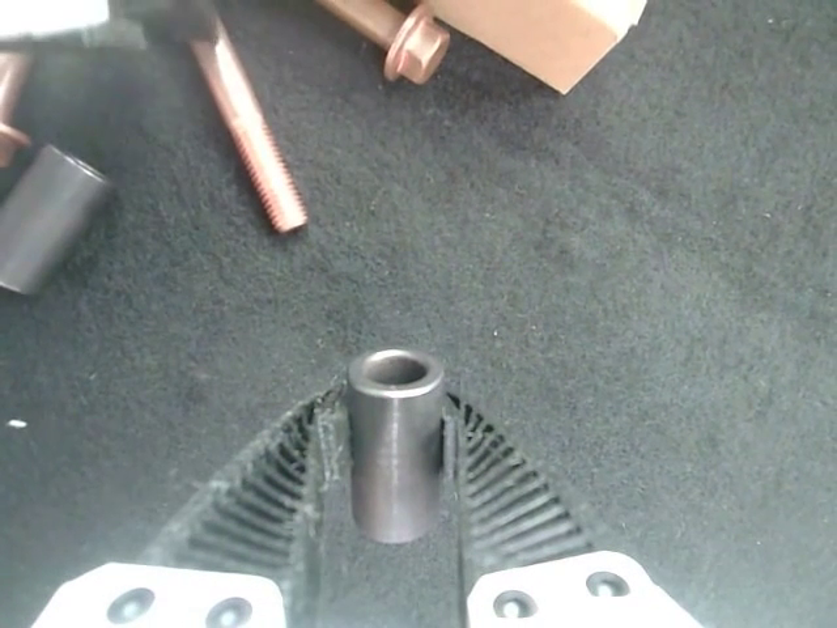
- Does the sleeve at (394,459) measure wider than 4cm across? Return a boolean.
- False
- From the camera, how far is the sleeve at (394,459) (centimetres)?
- 11.3cm.
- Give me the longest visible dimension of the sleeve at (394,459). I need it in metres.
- 0.039m.
